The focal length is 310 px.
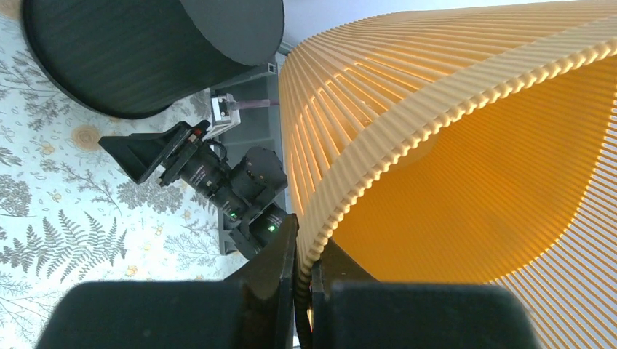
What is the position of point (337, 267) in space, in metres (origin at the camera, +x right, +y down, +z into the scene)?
(0.007, 0.024, 0.083)

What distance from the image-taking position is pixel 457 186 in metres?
0.228

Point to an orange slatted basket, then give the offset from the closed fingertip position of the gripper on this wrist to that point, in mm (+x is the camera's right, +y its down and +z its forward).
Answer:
(473, 182), offset (119, -16, 74)

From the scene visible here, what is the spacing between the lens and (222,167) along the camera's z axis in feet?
1.471

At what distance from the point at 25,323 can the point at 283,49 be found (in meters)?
0.578

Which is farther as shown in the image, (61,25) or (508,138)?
(61,25)

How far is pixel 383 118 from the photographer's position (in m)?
0.087

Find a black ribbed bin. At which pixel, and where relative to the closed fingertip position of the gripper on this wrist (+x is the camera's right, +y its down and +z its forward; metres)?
[145,51], offset (-0.186, -0.164, 0.204)

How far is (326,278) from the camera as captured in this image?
2.97 inches

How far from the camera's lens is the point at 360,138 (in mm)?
89

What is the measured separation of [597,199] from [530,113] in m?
0.063

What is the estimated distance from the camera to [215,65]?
1.192 feet

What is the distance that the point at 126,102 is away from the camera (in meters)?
0.453

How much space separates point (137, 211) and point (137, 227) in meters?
0.027

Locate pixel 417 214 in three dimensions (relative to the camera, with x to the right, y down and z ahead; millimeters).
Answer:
(78, 27, 228)

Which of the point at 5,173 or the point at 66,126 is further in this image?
the point at 66,126

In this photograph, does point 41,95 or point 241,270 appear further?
point 41,95

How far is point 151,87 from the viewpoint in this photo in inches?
16.14

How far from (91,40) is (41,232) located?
0.260m
